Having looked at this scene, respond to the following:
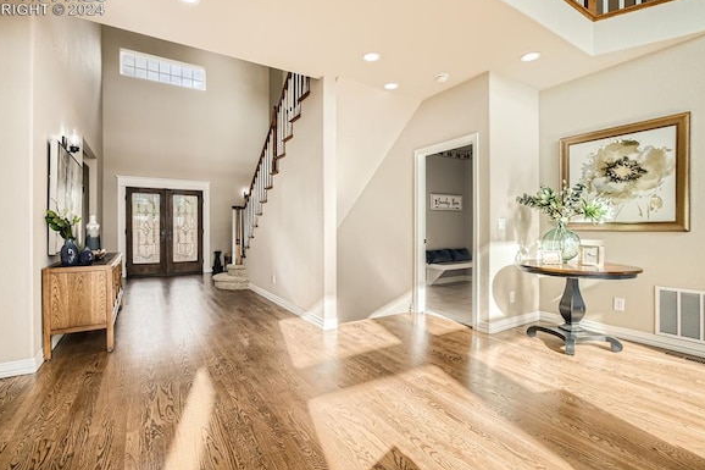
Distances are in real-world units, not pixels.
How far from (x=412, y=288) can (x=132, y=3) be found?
396cm

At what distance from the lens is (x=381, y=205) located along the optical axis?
4742mm

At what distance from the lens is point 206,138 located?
8426 mm

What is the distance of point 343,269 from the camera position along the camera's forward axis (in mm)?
4907

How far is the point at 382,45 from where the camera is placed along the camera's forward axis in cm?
308

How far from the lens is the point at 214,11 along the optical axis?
2.55 metres

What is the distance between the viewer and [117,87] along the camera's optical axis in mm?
7438

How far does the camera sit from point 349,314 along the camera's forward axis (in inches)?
200

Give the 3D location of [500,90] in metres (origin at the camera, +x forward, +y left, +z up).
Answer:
(3.68, -1.55, 1.51)

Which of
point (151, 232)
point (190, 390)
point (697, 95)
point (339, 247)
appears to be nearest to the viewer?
point (190, 390)

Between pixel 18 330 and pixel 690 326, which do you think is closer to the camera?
pixel 18 330

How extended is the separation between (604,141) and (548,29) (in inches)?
54.9

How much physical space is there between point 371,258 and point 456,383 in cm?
252

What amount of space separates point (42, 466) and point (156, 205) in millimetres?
7281

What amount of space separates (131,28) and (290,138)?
210 centimetres

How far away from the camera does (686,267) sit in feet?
10.2

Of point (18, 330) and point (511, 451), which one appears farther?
point (18, 330)

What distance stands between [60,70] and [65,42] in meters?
0.44

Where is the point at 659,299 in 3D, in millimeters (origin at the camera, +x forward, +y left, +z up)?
(3249, -2800, -589)

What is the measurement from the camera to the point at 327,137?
12.4 feet

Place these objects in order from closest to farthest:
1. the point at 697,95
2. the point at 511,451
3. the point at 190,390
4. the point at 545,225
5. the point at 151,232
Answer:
1. the point at 511,451
2. the point at 190,390
3. the point at 697,95
4. the point at 545,225
5. the point at 151,232

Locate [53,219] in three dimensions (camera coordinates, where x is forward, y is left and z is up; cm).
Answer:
(282, 247, 13)

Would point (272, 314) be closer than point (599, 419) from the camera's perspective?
No
